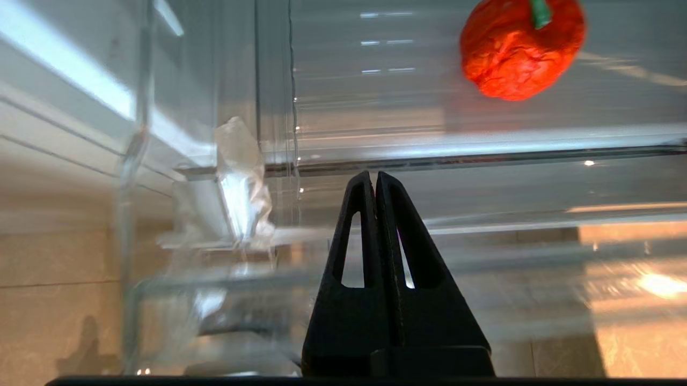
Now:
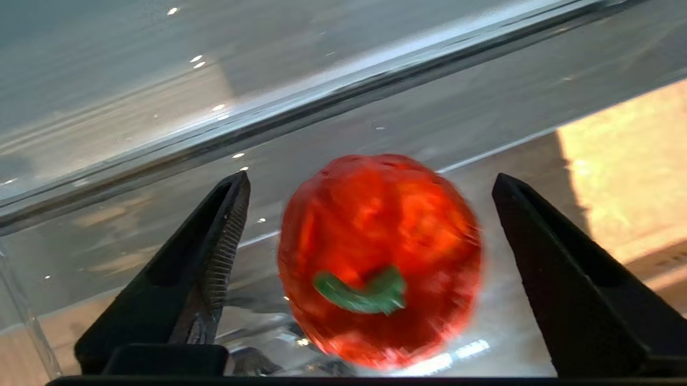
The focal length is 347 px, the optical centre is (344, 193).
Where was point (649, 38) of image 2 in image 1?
out of view
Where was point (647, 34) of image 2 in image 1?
out of view
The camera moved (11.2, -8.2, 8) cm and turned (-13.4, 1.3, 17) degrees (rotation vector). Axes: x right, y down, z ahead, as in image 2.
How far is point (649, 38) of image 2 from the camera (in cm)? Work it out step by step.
Match in image 1: out of view, so can't triangulate
Estimated depth ≈ 21.9 cm
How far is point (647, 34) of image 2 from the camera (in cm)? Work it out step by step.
Match in image 1: out of view, so can't triangulate
Estimated depth ≈ 21.9 cm
